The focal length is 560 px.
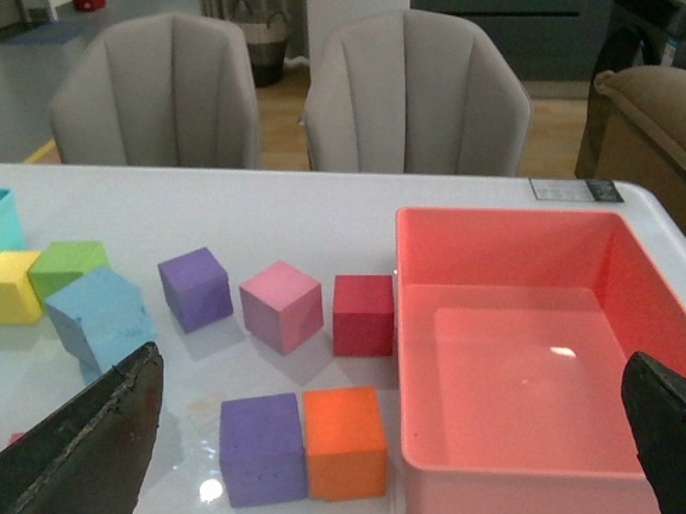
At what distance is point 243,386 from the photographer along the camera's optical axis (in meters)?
0.545

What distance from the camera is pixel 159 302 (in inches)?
25.56

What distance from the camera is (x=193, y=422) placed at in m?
0.512

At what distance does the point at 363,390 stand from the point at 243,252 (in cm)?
33.6

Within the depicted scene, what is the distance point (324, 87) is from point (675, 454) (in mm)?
988

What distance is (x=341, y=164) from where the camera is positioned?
1.079 m

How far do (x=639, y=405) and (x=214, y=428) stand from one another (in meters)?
0.461

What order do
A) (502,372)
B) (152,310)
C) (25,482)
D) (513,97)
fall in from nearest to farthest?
(25,482) < (502,372) < (152,310) < (513,97)

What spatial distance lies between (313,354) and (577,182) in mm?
560

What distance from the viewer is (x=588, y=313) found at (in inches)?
24.25

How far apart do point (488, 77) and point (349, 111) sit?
0.268 meters

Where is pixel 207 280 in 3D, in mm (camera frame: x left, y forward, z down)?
(143, 588, 24)

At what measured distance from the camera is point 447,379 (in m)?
0.543

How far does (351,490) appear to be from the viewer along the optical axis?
439mm

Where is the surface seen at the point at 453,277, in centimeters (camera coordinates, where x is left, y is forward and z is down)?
(-13.0, 65.5, 2.4)

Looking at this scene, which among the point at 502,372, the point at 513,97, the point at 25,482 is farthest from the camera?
the point at 513,97

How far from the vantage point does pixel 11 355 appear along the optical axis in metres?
0.582

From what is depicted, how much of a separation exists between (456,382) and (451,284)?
0.152m

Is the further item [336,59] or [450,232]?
[336,59]

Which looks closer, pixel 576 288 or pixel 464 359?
pixel 464 359

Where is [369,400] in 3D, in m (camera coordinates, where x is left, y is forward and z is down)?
(-0.021, 0.449, 0.115)

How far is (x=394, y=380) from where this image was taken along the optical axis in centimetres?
54.7

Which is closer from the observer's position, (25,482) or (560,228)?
(25,482)
